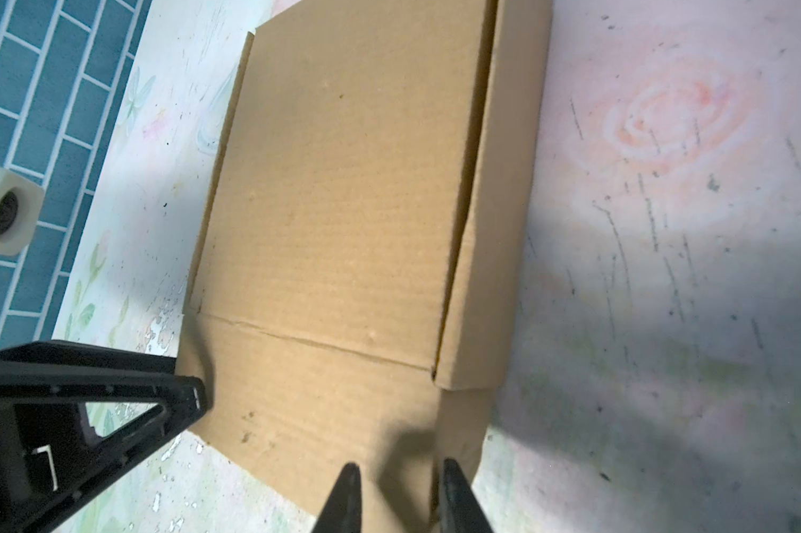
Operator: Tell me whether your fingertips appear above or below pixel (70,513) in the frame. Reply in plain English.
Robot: The fingertips appear above pixel (70,513) in the frame.
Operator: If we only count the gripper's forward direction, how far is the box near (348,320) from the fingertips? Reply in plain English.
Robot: Approximately 37 millimetres.
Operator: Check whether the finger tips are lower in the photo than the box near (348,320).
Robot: Yes.
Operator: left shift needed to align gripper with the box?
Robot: yes
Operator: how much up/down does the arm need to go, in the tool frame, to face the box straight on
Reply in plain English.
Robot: Shift 23 millimetres up to line up.
